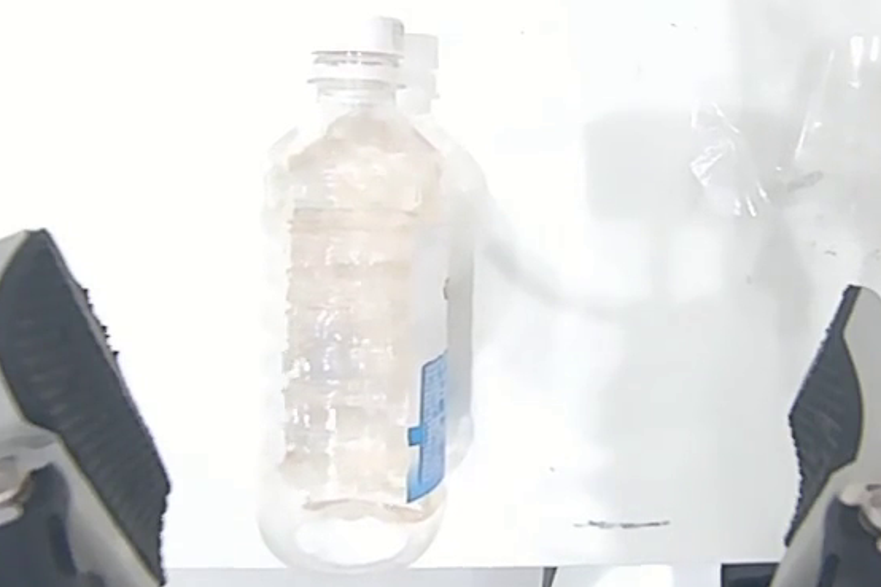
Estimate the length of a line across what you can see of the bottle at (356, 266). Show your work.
Actual span ≈ 17.7 cm
Endpoints: (351, 569), (360, 25)
Apparent span = sqrt((360 - 351)^2 + (569 - 25)^2) = 544 px
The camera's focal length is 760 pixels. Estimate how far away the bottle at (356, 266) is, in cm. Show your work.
Distance from the camera = focal length * actual span / apparent span = 760 * 17.7 / 544 = 24.7 cm
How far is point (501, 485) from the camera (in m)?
0.304
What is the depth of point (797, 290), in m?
0.277
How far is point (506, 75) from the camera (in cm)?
27.4
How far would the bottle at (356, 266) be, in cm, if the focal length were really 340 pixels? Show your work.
Distance from the camera = focal length * actual span / apparent span = 340 * 17.7 / 544 = 11.1 cm
